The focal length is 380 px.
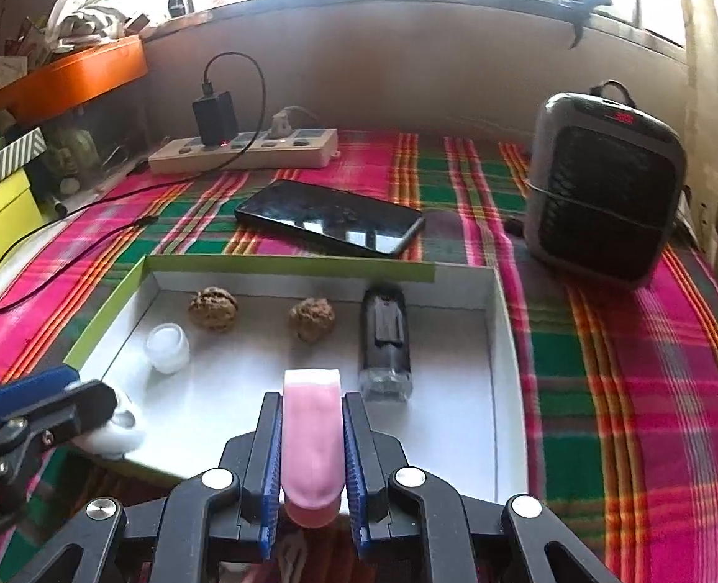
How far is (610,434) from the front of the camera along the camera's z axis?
0.169 meters

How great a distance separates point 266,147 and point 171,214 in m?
0.138

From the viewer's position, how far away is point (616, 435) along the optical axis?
167 millimetres

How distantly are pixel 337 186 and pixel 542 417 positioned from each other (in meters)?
0.283

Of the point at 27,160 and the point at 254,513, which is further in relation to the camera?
the point at 27,160

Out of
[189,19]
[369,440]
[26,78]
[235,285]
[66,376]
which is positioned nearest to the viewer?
[369,440]

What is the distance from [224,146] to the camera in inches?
17.40

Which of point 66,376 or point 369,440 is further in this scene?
point 66,376

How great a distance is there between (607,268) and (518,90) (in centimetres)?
34.2

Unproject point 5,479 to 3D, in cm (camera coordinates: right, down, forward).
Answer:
(-9.2, 5.0, 5.9)

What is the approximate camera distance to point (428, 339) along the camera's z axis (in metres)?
0.223

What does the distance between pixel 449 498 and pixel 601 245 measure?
0.235m

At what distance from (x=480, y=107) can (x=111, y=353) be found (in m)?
0.526

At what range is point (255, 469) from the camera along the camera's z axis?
78mm

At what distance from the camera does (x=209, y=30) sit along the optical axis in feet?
1.520

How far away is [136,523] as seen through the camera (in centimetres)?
5.9

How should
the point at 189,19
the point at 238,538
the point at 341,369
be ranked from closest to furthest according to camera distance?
1. the point at 238,538
2. the point at 341,369
3. the point at 189,19

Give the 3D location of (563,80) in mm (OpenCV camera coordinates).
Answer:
(299, -296, 424)

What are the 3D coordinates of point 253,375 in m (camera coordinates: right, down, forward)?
(-0.059, 0.048, 0.207)

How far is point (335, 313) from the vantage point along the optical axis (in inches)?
9.44

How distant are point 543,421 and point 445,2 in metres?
0.510

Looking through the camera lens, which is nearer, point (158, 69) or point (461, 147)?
point (461, 147)

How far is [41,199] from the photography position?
44.0 cm
